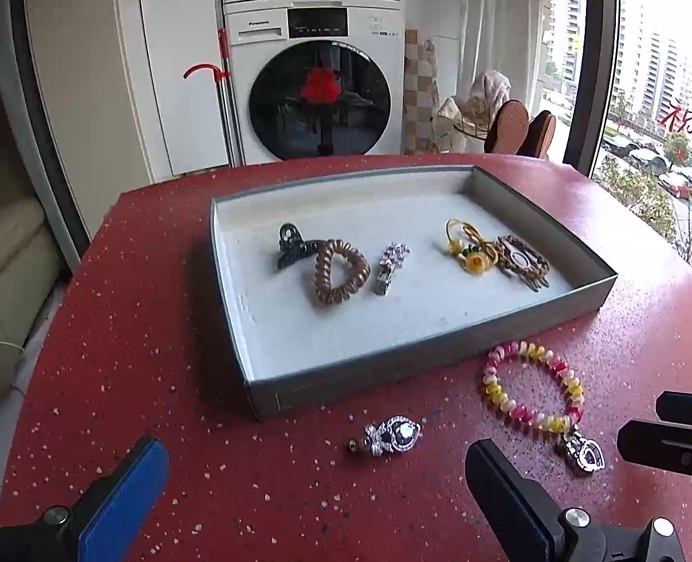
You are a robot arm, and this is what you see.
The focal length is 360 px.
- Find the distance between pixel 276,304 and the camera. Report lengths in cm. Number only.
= 23.9
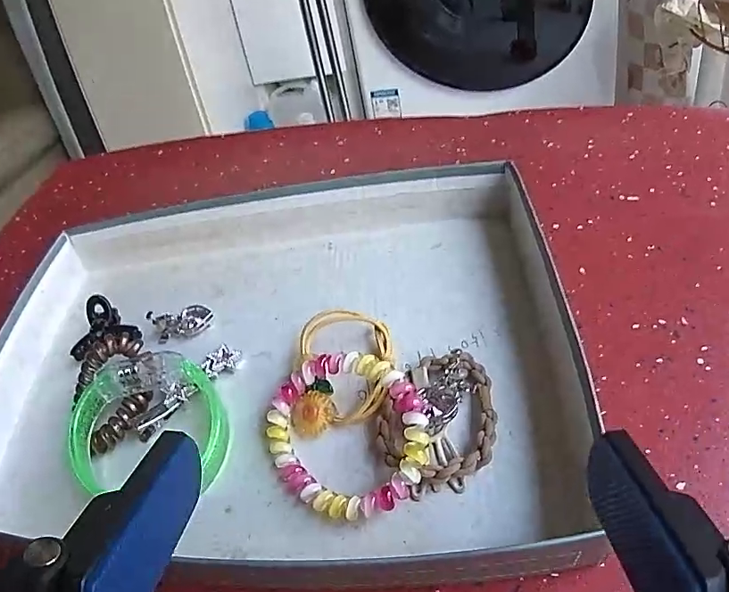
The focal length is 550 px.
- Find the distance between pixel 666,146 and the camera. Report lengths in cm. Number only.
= 33.9
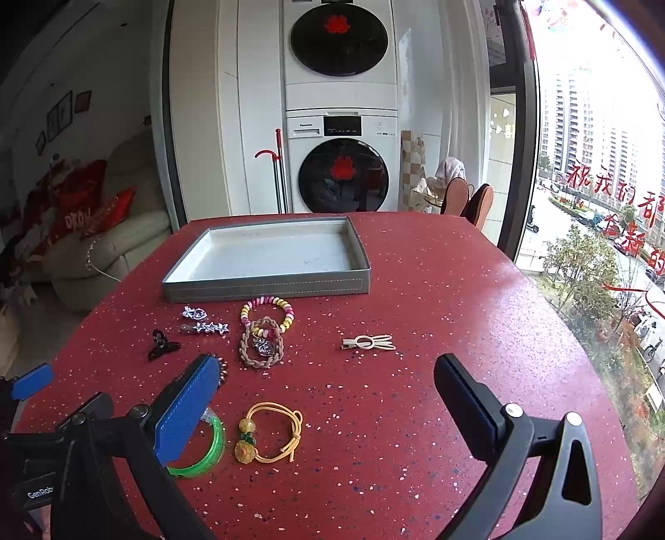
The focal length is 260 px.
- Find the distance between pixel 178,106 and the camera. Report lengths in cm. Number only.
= 82.8
